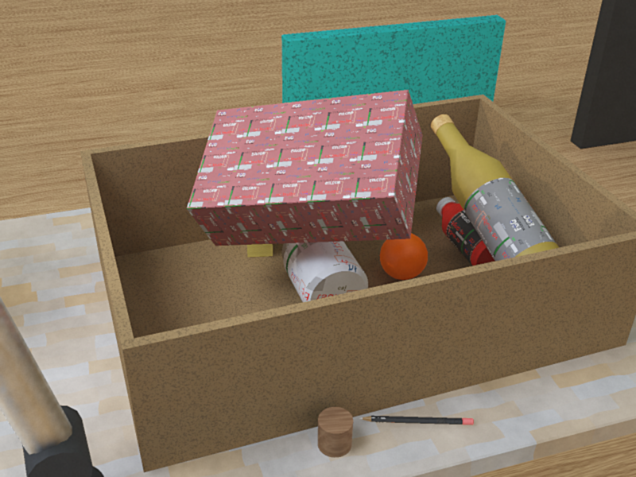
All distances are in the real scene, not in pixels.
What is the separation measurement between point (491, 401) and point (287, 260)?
0.31m

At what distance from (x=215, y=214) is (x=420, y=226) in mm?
392

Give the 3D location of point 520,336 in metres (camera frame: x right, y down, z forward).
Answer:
(0.232, 0.112, 0.869)

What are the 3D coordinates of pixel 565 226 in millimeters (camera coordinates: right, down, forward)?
(328, -16, 1006)

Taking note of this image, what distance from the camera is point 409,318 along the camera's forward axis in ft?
2.59

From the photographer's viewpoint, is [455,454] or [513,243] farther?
[513,243]

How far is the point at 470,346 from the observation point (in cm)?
84.8

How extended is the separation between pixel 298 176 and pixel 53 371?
371 mm

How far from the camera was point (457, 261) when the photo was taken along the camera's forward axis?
1088 millimetres

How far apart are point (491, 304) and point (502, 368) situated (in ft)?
0.36

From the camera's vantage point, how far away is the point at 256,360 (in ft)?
2.45

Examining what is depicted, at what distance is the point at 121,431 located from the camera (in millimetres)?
823

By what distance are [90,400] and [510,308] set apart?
19.01 inches

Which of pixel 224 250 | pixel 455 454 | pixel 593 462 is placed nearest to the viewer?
pixel 455 454

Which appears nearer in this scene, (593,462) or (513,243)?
(513,243)

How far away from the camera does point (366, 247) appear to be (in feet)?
3.65

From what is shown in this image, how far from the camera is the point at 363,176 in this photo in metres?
0.82

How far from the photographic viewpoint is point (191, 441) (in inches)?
30.63

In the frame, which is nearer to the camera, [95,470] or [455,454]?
[95,470]

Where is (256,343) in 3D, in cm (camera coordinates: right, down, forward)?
(-6.0, 10.2, 73.5)

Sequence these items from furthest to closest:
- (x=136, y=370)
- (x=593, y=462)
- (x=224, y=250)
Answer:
1. (x=593, y=462)
2. (x=224, y=250)
3. (x=136, y=370)

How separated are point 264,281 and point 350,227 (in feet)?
0.74

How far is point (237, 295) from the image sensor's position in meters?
1.02
